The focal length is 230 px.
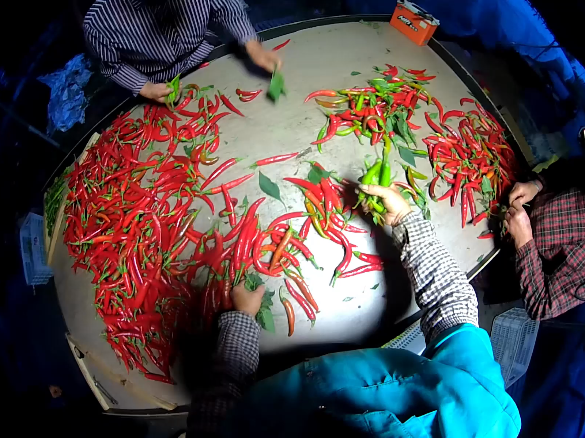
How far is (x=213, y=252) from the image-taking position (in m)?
0.557

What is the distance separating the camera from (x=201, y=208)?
61.0cm

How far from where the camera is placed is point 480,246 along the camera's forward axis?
0.521 metres

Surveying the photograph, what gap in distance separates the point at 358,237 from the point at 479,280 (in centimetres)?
57.6

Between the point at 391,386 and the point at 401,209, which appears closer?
the point at 391,386

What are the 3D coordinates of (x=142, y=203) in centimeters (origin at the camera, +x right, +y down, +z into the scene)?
(-46.6, -4.9, 58.3)

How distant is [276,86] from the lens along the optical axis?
0.593 meters

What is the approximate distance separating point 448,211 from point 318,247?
415 mm

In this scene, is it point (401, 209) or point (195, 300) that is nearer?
point (401, 209)

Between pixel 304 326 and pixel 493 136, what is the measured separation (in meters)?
1.002

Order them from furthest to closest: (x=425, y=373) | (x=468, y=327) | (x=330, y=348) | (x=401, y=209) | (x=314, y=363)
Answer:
(x=330, y=348)
(x=401, y=209)
(x=314, y=363)
(x=468, y=327)
(x=425, y=373)

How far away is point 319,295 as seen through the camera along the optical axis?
0.541 m

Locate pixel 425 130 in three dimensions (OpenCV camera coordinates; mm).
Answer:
(439, -301, 616)

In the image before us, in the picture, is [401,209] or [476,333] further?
[401,209]

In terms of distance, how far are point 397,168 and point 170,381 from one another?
0.950m

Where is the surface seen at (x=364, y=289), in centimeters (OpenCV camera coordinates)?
(18.4, 18.3, 53.9)

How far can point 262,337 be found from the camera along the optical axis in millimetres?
510

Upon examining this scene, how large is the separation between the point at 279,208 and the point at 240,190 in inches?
4.81

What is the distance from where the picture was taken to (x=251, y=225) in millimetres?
568

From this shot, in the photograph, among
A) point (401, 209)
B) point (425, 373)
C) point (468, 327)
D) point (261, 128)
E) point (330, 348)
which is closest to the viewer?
point (425, 373)

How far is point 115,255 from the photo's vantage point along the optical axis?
0.532m

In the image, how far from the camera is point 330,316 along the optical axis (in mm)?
530

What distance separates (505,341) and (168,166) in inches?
93.68
